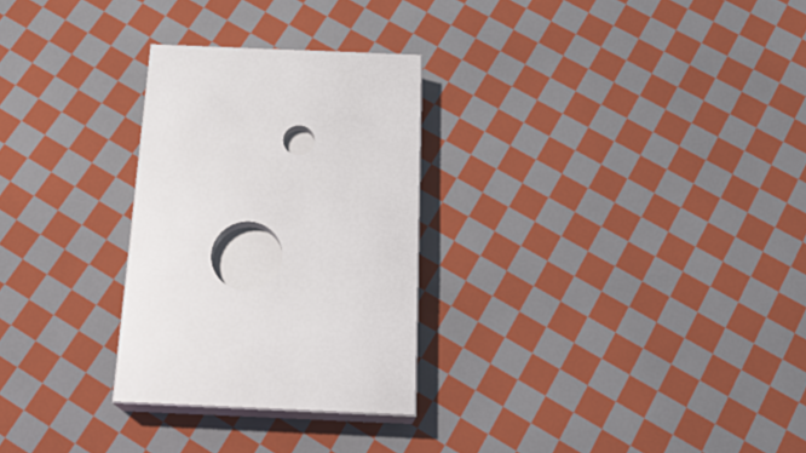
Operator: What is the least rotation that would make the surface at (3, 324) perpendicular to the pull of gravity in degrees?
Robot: approx. 0°
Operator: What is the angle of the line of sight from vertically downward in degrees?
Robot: approx. 17°
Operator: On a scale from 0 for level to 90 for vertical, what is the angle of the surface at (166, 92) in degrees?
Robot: approx. 0°
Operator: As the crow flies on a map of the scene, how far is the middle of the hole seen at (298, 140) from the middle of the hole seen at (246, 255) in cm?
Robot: approx. 3 centimetres
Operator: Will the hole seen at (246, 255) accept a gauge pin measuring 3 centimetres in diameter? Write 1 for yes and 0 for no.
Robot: 0
